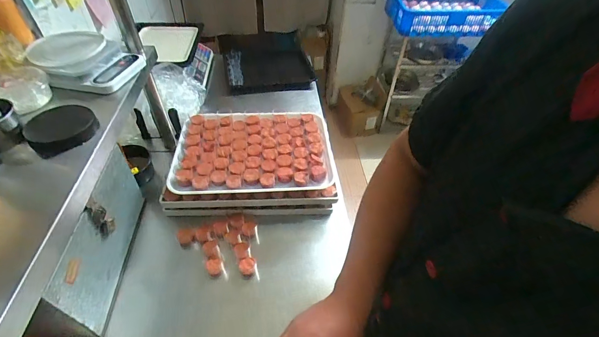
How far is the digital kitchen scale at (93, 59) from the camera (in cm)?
68.9
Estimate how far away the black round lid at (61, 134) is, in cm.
55.5
